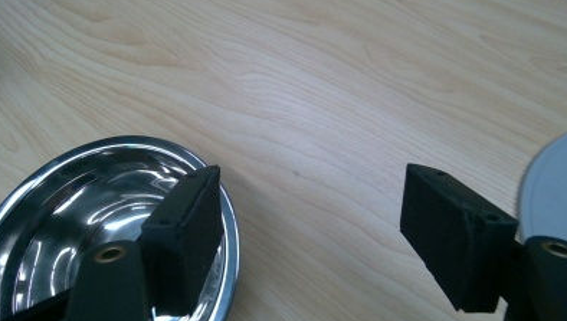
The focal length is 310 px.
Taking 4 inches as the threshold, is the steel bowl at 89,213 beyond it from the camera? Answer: yes
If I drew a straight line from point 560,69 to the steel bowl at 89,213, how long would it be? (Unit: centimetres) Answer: ~34 centimetres
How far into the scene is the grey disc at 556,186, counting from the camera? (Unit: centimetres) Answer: ~19 centimetres
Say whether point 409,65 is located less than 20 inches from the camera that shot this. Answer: yes
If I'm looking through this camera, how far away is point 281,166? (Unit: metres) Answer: ~0.21 metres
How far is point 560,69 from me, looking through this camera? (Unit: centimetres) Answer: ~23 centimetres
